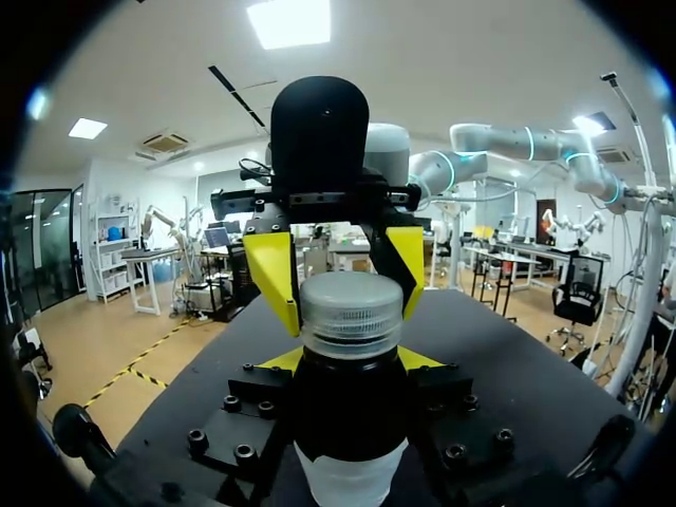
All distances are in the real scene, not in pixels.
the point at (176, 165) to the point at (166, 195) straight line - 1.04 metres.
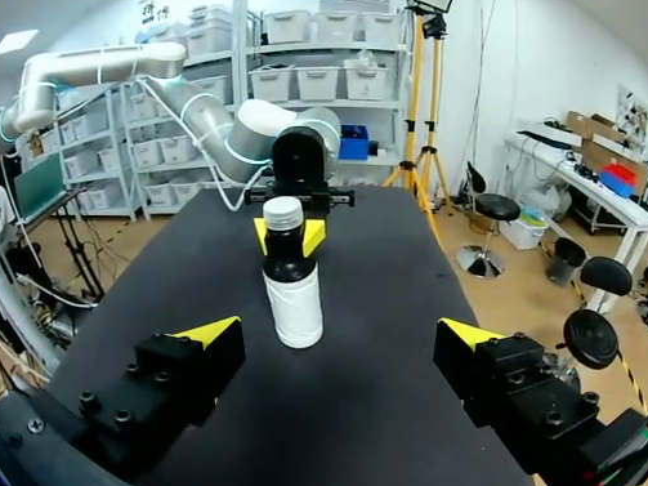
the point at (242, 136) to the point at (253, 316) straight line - 0.31 metres.
